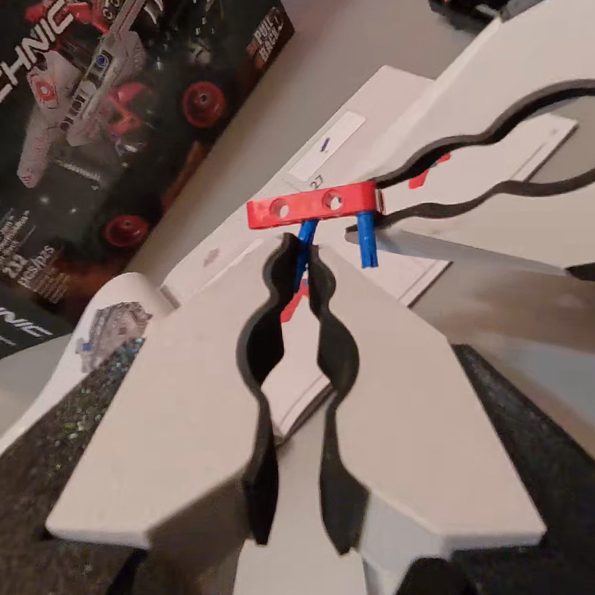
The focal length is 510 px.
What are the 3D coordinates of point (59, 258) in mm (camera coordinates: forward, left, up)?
(289, 135, 22)

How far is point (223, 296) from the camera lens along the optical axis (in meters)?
0.109

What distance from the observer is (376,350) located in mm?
95

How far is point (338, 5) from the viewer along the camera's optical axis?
1.218 ft

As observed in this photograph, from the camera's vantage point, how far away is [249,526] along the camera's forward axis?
0.074m

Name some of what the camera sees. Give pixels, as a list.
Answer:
- blue pin [305,235]
- open booklet [356,151]

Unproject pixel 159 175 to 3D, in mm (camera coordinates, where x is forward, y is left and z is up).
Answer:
(323, 88, 77)

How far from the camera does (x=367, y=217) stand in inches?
5.70

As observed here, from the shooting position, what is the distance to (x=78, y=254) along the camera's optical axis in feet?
0.974

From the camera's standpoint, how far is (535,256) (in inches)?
5.08

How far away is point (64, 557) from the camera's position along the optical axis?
6.2 cm

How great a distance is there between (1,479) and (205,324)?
4.3 cm
